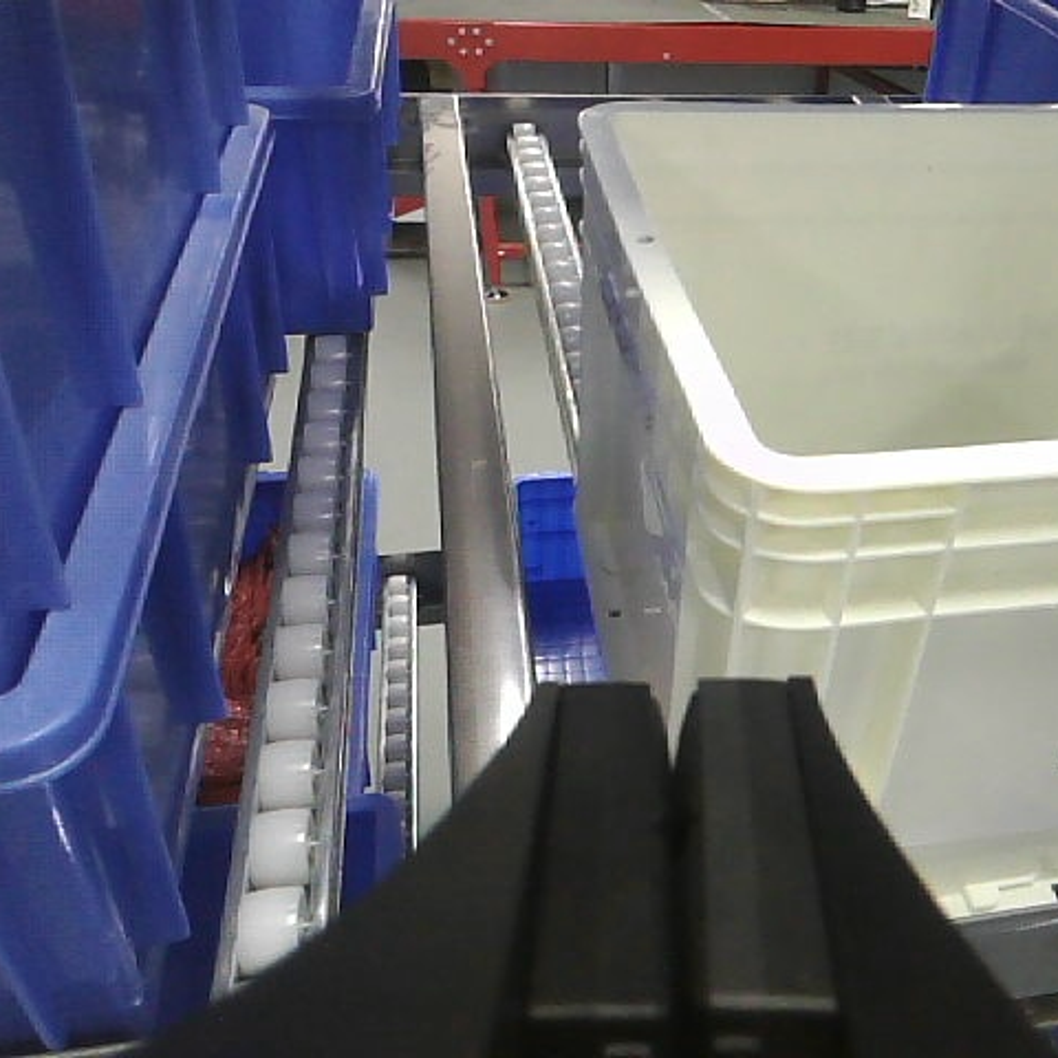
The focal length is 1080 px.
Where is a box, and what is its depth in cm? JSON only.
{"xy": [986, 640], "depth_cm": 32.1}
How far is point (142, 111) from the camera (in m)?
0.419
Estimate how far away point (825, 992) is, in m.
0.074
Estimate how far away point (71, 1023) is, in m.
0.337
